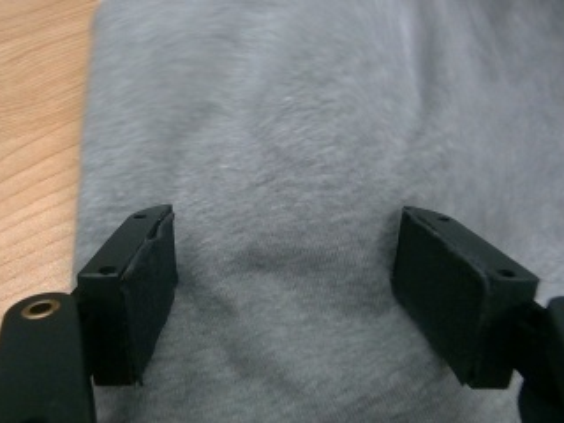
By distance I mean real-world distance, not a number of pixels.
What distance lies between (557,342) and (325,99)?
91 mm

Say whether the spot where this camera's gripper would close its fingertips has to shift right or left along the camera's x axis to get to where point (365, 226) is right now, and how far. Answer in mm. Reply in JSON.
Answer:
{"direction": "right", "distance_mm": 22}

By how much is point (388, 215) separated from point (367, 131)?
0.101ft

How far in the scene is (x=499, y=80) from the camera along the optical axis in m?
0.14

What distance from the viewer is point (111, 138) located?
11.3 cm

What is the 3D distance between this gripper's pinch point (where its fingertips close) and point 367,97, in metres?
0.06

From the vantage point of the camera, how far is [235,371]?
84 millimetres

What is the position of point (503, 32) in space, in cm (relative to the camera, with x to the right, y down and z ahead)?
(8.6, -7.0, 15.7)

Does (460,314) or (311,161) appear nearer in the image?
(460,314)

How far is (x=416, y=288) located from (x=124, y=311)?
0.06 m

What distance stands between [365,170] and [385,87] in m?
0.04

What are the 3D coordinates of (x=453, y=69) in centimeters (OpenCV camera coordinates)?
(6.1, -5.1, 14.2)

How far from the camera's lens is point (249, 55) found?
0.14 meters

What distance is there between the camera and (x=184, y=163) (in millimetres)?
111

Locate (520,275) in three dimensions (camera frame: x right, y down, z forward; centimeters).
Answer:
(4.1, 1.1, 7.0)

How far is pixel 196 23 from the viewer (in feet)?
0.48

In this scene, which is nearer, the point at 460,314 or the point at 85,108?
the point at 460,314

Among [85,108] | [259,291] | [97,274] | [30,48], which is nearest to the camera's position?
[97,274]

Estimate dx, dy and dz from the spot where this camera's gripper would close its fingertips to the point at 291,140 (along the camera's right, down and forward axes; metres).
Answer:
(0.003, -0.029, 0.003)

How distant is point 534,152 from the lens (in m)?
0.12

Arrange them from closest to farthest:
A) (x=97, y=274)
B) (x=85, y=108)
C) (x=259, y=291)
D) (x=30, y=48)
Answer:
(x=97, y=274) → (x=259, y=291) → (x=85, y=108) → (x=30, y=48)

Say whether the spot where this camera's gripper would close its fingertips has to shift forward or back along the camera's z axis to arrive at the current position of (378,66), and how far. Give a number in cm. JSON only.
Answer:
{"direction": "forward", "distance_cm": 2.5}

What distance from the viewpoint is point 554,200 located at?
111 mm

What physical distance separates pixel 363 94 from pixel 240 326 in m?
0.09

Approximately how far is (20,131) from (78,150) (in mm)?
31

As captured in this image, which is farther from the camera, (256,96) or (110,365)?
(256,96)

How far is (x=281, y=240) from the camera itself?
0.318ft
